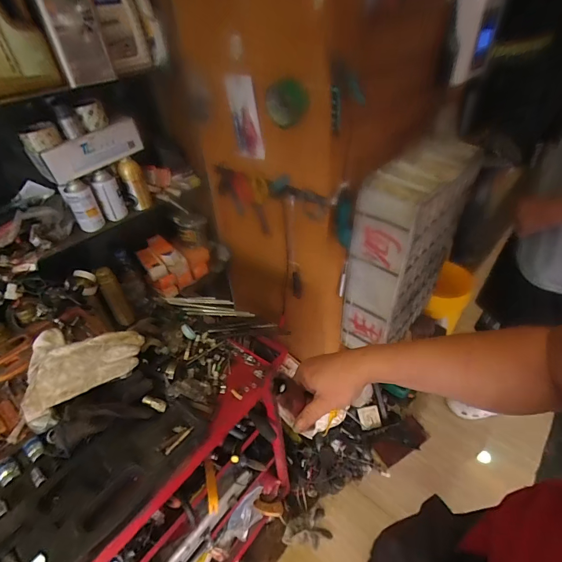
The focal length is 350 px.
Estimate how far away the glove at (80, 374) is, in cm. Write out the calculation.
Endpoints: (22, 418), (144, 336)
Physical span ≈ 32.0 cm
Span in the image = √((144 - 22)² + (418 - 336)²) = 147 px
Distance from the camera = focal length × physical span / span in the image = 350 × 32.0 / 147 = 76.2 cm
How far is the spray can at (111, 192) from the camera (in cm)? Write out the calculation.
Endpoints: (98, 170), (119, 220)
Physical span ≈ 15.0 cm
Span in the image = √((119 - 98)² + (220 - 170)²) = 54 px
Distance from the camera = focal length × physical span / span in the image = 350 × 15.0 / 54 = 97.2 cm
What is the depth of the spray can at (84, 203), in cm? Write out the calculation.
Endpoints: (70, 181), (96, 232)
Physical span ≈ 14.7 cm
Span in the image = √((96 - 70)² + (232 - 181)²) = 57 px
Distance from the camera = focal length × physical span / span in the image = 350 × 14.7 / 57 = 90.3 cm
